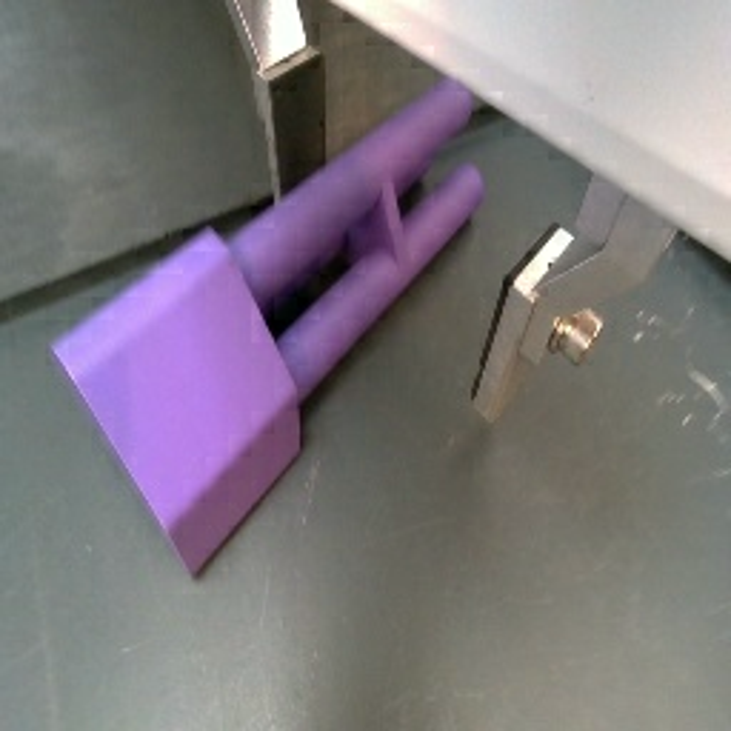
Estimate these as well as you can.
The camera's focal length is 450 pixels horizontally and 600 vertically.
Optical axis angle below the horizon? approx. 54°
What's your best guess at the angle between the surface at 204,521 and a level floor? approx. 89°
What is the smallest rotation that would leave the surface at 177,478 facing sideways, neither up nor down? approx. 42°
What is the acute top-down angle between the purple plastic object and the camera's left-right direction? approx. 49°
